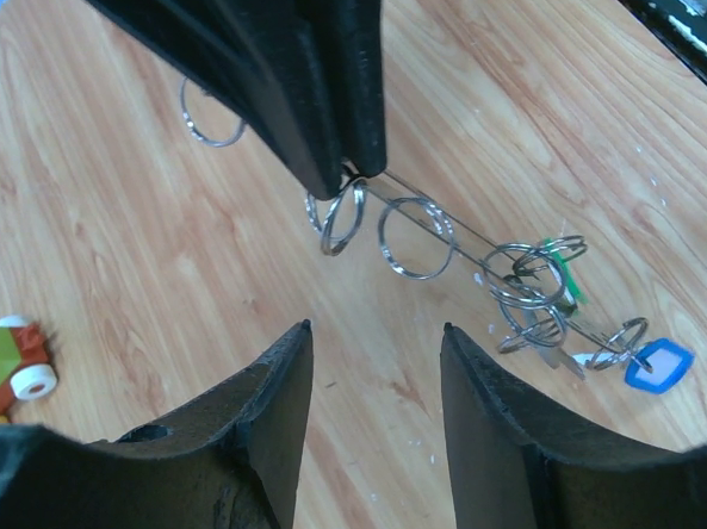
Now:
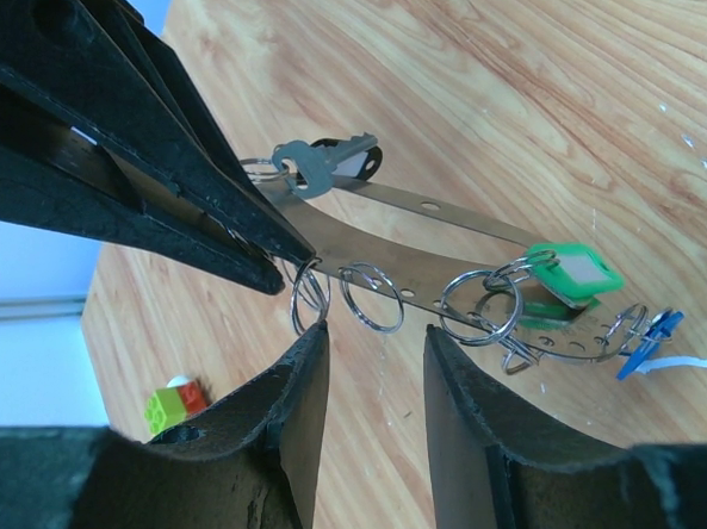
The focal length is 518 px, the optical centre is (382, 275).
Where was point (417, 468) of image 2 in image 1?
[331, 440]
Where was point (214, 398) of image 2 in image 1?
[62, 350]
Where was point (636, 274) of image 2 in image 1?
[591, 280]
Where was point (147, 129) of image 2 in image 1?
moved
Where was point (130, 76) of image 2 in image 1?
moved
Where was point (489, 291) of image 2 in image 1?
moved
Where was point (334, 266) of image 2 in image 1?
moved
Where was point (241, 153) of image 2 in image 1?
[167, 79]
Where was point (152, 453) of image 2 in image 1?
on the gripper
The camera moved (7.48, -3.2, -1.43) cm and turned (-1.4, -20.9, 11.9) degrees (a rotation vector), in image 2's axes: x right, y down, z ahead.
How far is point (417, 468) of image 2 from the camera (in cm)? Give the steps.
Match in image 1: (331, 440)
Lens distortion: small
Corrected for the turn = (331, 440) rotated by (1.4, 20.9, -11.9) degrees = (558, 420)
Parallax in x = 558 - 417 = 141 px
Pixels from centre = 558 - 382 = 176 px
Depth = (focal length · move right - pixels from centre · move ahead) / parallax = (518 · 7.48 - 176 · (-1.43)) / 141 = (3874.64 - (-251.68)) / 141 = 4126.32 / 141 = 29.3 cm
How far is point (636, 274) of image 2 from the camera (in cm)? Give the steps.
Match in image 1: (591, 280)
Lens distortion: small
Corrected for the turn = (591, 280) rotated by (1.4, 20.9, -11.9) degrees = (855, 189)
Parallax in x = 855 - 636 = 219 px
Pixels from centre = 855 - 382 = 473 px
Depth = (focal length · move right - pixels from centre · move ahead) / parallax = (518 · 7.48 - 473 · (-1.43)) / 219 = (3874.64 - (-676.39)) / 219 = 4551.03 / 219 = 20.8 cm
